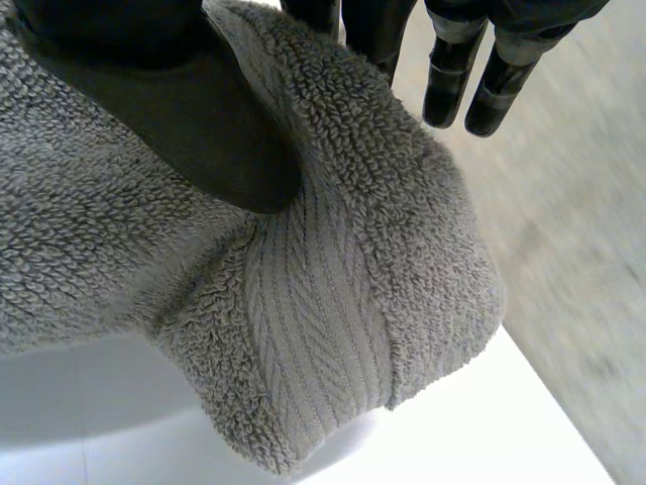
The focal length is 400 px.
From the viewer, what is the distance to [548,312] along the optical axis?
0.535 meters

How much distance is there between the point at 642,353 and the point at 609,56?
381mm

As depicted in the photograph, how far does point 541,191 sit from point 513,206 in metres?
0.042

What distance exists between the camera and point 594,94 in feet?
1.735

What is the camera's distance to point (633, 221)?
0.484m

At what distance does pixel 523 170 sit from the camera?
58.0cm

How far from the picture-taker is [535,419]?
44.5 centimetres

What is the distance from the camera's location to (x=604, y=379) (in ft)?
1.591

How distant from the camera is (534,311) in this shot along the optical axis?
548 mm

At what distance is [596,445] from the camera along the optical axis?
482 millimetres

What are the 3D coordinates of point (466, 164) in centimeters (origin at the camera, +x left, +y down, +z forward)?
(-23.9, -12.1, 64.3)

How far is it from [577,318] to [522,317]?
68 millimetres

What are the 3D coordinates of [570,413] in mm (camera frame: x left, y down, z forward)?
(-321, 223, 503)

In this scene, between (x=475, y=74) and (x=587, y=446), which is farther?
(x=475, y=74)

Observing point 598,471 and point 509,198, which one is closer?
point 598,471

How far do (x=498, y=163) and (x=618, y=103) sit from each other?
160 mm

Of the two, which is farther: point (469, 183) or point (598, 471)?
point (469, 183)

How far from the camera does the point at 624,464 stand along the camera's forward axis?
463mm

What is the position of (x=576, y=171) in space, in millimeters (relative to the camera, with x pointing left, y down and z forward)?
(-347, -92, 532)

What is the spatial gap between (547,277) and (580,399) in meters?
0.158

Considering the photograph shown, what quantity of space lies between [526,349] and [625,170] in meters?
0.264
